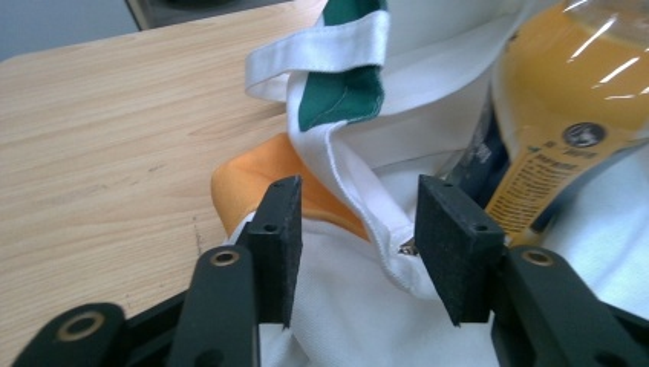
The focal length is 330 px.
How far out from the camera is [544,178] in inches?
5.27

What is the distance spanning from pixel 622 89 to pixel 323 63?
105mm

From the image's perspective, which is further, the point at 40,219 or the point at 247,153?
the point at 40,219

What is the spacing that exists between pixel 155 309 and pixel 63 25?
4.698 feet

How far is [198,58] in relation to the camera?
0.33 meters

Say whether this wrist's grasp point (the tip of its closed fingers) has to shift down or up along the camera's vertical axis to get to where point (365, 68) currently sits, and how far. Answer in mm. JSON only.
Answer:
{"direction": "up", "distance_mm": 56}

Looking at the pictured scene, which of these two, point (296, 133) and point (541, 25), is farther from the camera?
point (296, 133)

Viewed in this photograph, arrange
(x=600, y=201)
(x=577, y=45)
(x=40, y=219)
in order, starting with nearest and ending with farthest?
(x=577, y=45)
(x=600, y=201)
(x=40, y=219)

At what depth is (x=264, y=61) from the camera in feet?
0.61

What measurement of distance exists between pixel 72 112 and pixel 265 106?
0.16 m

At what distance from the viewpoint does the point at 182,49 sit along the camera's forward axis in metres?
0.34

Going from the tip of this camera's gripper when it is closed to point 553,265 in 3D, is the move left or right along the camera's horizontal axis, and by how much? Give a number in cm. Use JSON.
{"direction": "right", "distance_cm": 3.7}

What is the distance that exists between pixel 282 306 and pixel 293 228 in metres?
0.02

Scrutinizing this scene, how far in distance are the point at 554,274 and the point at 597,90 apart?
0.241 ft

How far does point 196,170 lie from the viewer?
0.24 metres

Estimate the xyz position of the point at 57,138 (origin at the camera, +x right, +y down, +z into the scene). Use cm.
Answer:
(-21.3, -3.6, 26.2)

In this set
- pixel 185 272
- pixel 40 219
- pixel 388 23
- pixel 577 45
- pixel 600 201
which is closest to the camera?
pixel 577 45

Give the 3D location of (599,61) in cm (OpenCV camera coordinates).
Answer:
(8.6, -3.8, 10.3)

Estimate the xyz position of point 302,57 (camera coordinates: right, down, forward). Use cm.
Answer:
(-1.1, -5.8, 15.3)

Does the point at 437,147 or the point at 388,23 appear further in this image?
the point at 437,147

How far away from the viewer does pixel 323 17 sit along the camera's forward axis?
0.17 m

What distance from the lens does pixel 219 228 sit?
215mm

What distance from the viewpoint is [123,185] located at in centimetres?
23.5

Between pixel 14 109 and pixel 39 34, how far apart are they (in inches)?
44.62

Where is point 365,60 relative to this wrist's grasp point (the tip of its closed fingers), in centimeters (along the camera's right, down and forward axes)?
(0.7, -5.7, 2.0)

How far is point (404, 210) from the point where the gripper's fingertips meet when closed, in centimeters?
10.3

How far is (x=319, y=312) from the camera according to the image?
0.506 ft
